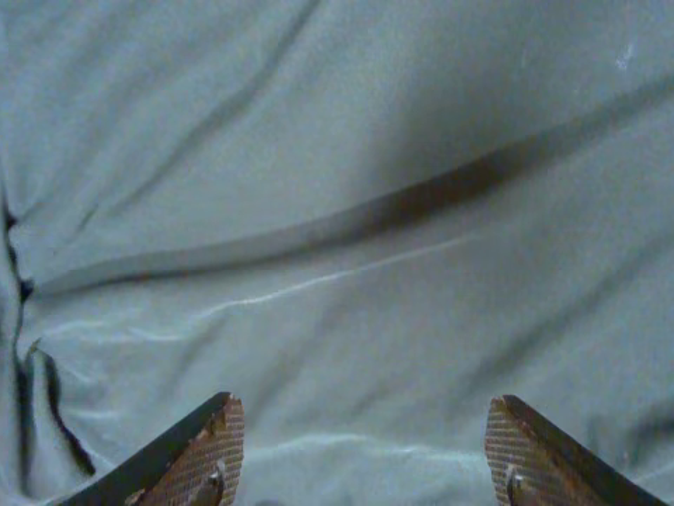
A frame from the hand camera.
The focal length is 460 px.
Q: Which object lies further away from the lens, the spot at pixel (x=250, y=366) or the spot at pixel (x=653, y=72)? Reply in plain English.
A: Looks like the spot at pixel (x=250, y=366).
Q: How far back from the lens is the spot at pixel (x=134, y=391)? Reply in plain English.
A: Estimated at 0.332 meters.
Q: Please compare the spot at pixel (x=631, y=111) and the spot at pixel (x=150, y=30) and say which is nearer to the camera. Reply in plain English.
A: The nearer one is the spot at pixel (x=631, y=111).
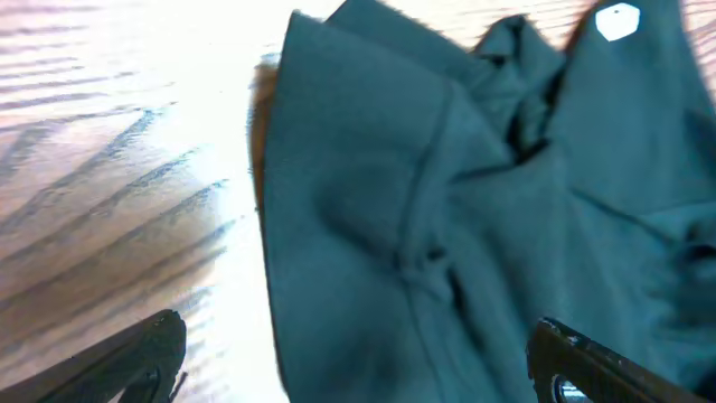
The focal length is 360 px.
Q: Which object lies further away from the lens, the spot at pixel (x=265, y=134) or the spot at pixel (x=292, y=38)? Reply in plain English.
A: Looks like the spot at pixel (x=265, y=134).
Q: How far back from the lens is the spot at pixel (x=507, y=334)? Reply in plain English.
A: Estimated at 0.152 meters.
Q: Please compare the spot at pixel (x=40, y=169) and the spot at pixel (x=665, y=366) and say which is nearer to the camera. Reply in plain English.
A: The nearer one is the spot at pixel (x=40, y=169).
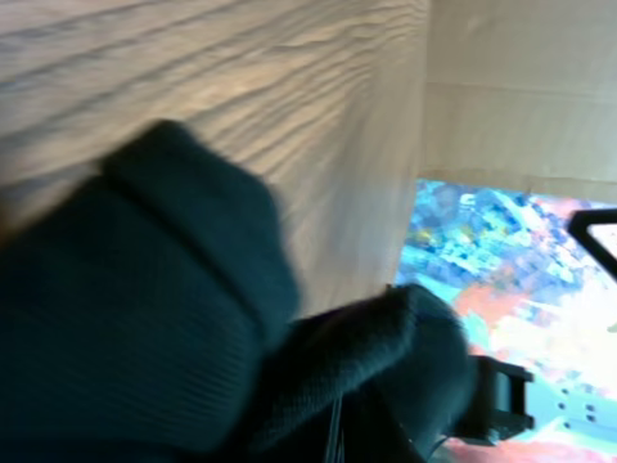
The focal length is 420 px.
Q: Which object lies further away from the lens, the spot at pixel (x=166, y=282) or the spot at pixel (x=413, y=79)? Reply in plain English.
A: Looks like the spot at pixel (x=413, y=79).
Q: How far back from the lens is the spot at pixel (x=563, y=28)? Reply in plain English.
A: Estimated at 0.698 meters.
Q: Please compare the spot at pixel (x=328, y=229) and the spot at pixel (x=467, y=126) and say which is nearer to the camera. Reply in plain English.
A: The nearer one is the spot at pixel (x=328, y=229).
